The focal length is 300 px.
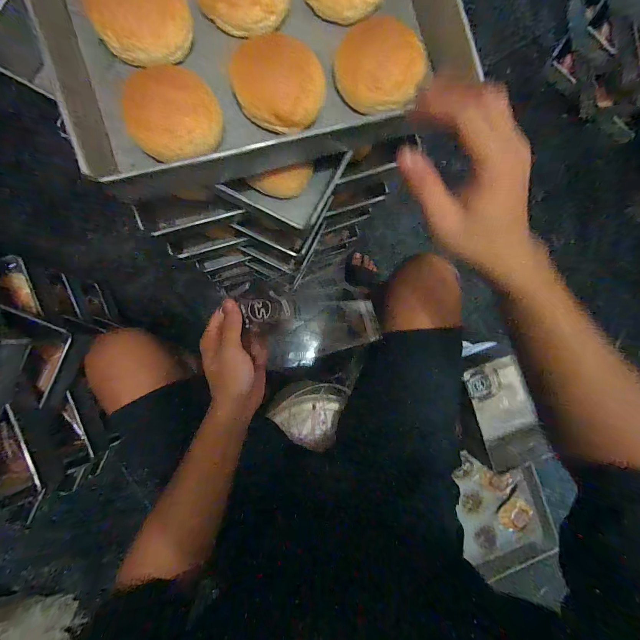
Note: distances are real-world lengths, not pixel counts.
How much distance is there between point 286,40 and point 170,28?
120 mm

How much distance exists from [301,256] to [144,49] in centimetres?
39.2

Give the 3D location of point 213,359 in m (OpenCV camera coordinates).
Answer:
(-0.118, 0.044, 0.335)

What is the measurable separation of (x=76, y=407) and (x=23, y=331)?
21.2cm

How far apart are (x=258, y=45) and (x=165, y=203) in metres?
0.23

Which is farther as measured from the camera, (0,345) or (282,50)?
(0,345)

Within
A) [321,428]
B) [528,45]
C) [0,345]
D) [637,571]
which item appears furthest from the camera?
[528,45]

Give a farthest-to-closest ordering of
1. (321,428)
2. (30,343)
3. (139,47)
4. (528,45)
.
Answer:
1. (528,45)
2. (321,428)
3. (30,343)
4. (139,47)

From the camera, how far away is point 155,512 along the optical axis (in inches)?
13.00

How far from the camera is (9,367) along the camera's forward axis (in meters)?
0.41

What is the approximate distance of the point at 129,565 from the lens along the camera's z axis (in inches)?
12.33

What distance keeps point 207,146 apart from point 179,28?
124mm

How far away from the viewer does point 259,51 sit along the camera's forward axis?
1.037 ft

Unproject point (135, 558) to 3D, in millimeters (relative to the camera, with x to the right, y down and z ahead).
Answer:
(-192, 248, 313)

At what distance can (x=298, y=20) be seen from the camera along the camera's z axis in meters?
0.36

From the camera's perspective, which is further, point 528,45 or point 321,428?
point 528,45

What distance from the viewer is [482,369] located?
2.146 ft

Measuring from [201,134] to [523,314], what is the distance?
1.212 feet

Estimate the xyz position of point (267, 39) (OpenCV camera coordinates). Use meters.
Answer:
(-0.055, -0.296, 0.318)

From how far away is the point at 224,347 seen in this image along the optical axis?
33.7 cm

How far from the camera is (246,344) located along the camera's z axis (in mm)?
342

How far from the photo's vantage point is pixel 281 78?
1.060ft

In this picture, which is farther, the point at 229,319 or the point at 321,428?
the point at 321,428
